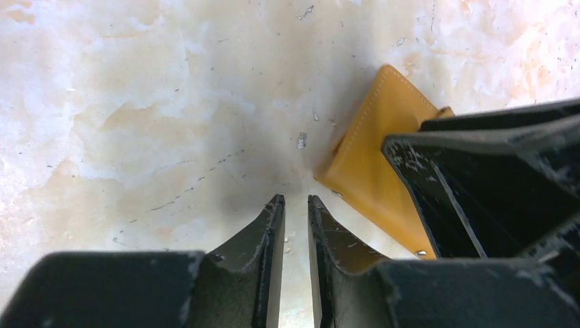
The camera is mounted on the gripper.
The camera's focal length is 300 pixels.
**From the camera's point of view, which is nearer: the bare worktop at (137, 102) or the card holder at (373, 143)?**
The closer one is the bare worktop.

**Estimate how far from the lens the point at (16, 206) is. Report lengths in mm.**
It's about 111mm away.

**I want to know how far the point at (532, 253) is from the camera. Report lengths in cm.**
Maybe 9.0cm.

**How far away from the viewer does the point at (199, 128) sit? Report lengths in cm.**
Maybe 13.4cm.

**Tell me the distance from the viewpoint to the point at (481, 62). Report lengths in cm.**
Maybe 20.3cm.

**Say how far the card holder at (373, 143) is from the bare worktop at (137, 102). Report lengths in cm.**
Roughly 11.4cm in a straight line.

